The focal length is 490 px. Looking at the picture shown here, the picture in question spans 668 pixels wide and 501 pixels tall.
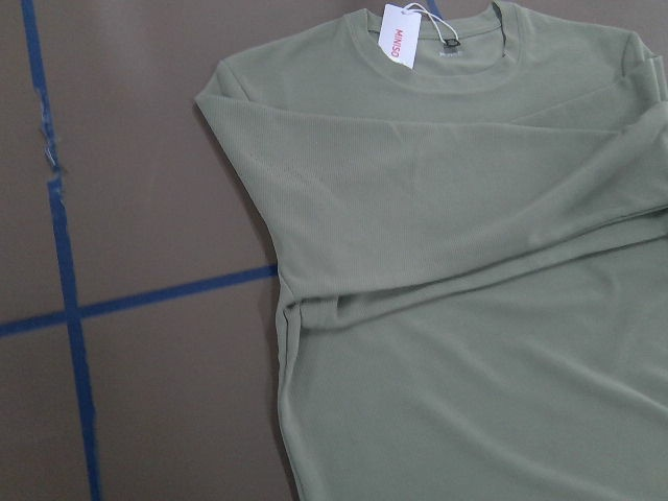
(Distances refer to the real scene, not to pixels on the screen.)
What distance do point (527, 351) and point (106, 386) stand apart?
33.1 centimetres

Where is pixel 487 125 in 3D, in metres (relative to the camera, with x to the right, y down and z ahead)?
(0.155, -0.129, 0.489)

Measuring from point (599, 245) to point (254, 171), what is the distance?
332 mm

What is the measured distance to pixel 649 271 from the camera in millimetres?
468

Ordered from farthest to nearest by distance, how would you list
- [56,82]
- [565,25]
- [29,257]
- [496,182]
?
[565,25] > [496,182] > [56,82] > [29,257]

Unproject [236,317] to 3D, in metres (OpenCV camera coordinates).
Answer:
(-0.075, 0.049, 0.372)

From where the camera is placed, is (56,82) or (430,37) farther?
(430,37)

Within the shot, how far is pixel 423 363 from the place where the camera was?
390 mm

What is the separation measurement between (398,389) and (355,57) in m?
0.32

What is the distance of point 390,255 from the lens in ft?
1.36

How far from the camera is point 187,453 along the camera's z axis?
0.33 meters

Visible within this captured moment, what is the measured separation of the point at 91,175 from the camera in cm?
38.6

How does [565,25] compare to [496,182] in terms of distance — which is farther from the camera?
[565,25]

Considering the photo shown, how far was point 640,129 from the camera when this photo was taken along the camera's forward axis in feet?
1.72

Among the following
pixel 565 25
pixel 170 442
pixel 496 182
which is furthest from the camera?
pixel 565 25

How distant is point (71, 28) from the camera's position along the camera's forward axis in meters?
0.43

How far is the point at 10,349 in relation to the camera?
1.089 ft

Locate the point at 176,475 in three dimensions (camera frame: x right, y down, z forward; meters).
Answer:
(-0.106, 0.150, 0.327)

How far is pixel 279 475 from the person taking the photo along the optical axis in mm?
341

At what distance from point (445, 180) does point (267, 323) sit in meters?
0.21

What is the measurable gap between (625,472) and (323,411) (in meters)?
0.26

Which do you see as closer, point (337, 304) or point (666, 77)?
point (337, 304)

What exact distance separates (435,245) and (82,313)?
0.936ft
